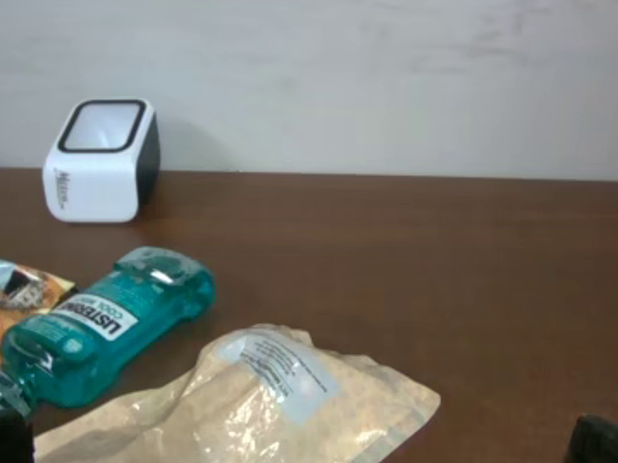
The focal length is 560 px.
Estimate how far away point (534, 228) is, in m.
0.510
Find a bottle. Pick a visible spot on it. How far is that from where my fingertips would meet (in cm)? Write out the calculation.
Where the fingertips would meet: at (295, 442), depth ≈ 9.5 cm
Bottle: at (66, 350), depth ≈ 32.2 cm
Ahead = object depth − fingertip depth = 32.2 − 9.5 = 22.7 cm
Right of the fingertips ≈ -13.3 cm
Down from the fingertips ≈ 3.1 cm
Distance = √(ahead² + right² + down²) = √(22.7² + (-13.3)² + 3.1²) = 26.5 cm
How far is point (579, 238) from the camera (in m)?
0.492
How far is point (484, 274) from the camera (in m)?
0.447
